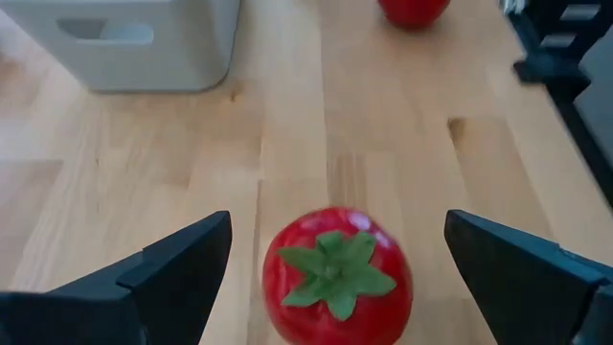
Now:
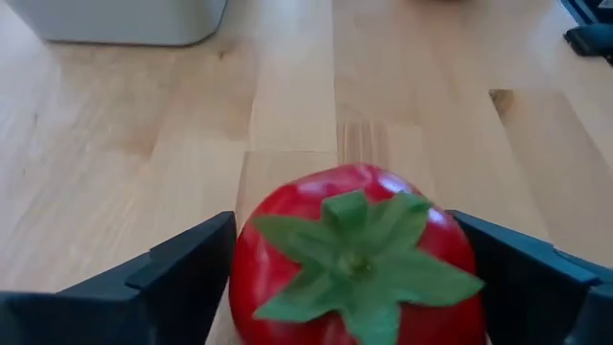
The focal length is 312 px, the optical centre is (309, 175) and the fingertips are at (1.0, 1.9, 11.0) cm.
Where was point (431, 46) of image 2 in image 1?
[403, 79]
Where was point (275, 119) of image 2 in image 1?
[279, 152]
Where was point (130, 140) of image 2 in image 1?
[171, 175]
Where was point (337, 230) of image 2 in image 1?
[324, 253]
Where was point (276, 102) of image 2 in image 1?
[279, 137]
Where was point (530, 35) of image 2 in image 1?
[484, 66]
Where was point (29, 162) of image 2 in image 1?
[99, 197]
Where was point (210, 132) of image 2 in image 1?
[230, 166]
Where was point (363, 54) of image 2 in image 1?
[347, 90]
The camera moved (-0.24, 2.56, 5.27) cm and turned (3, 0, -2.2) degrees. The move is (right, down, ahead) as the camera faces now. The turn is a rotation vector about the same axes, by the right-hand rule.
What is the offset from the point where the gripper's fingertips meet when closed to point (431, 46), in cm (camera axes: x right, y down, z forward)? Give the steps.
In image 1: (403, 79)
Lens distortion: small
Corrected for the turn = (403, 79) rotated by (-3, 0, 2.2) degrees = (405, 100)
Shift in y = 100 − 46 = 54 px
Pixels from centre = 100 − 175 = -75 px
Depth = (focal length × move down − pixels from centre × move ahead) / shift = (312 × 2.56 − (-75) × 5.27) / 54 = (798.72 − (-395.25)) / 54 = 1193.97 / 54 = 22.1 cm
Right of the camera = (x − centre x) × depth / focal length = (431 − 309) × 22.1 / 312 = 8.6 cm
Down from the camera = (y − centre y) × depth / focal length = (46 − 175) × 22.1 / 312 = -9.1 cm
Offset = (right, down, depth) − fingertips = (8.6, -9.1, 22.1) − (1.0, 1.9, 11.0) = (7.6, -11.0, 11.1) cm
Is that point where the fingertips would close? no
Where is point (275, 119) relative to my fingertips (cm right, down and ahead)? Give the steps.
In image 1: (279, 152)
Lens distortion: small
Corrected for the turn = (279, 152) rotated by (-3, 0, 2.2) degrees = (280, 167)
Shift in y = 167 − 119 = 48 px
Pixels from centre = 167 − 175 = -8 px
Depth = (focal length × move down − pixels from centre × move ahead) / shift = (312 × 2.56 − (-8) × 5.27) / 48 = (798.72 − (-42.16)) / 48 = 840.88 / 48 = 17.5 cm
Right of the camera = (x − centre x) × depth / focal length = (275 − 309) × 17.5 / 312 = -1.9 cm
Down from the camera = (y − centre y) × depth / focal length = (119 − 175) × 17.5 / 312 = -3.1 cm
Offset = (right, down, depth) − fingertips = (-1.9, -3.1, 17.5) − (1.0, 1.9, 11.0) = (-2.9, -5.0, 6.5) cm
Is that point where the fingertips would close? no
